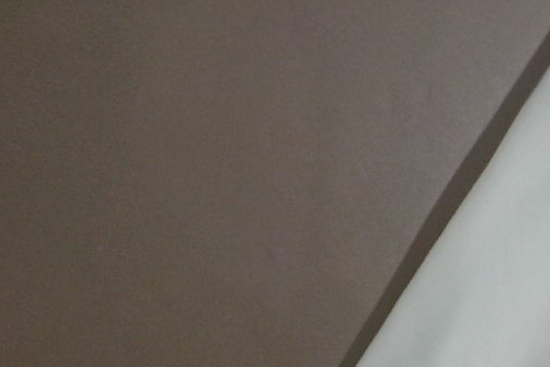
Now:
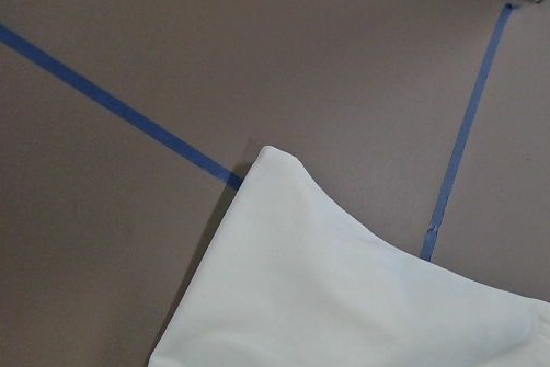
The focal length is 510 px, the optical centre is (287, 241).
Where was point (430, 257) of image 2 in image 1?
out of view
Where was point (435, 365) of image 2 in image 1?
out of view
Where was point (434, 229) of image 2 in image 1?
out of view
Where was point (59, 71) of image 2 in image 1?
out of view
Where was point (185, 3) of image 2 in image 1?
out of view
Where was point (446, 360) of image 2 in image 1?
out of view
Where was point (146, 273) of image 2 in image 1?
out of view
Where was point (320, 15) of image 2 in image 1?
out of view
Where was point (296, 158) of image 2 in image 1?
out of view
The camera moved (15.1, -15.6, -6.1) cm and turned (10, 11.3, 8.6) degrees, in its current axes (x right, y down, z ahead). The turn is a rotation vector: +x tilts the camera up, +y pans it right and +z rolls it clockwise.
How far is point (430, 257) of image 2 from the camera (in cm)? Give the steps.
Same point in image 1: out of view, so can't triangulate
Estimated depth ≈ 39.8 cm
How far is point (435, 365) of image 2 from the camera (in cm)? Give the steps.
Same point in image 1: out of view, so can't triangulate
Estimated depth ≈ 37.2 cm
